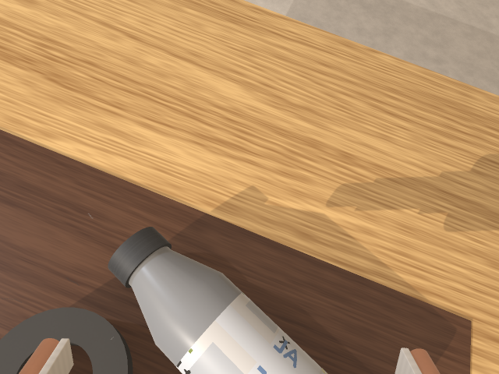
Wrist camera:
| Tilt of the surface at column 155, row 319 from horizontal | 55° |
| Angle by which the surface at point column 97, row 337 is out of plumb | 90° |
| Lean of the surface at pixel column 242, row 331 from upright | 77° |
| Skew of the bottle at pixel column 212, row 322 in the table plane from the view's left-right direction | 42° |
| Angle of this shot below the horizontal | 59° |
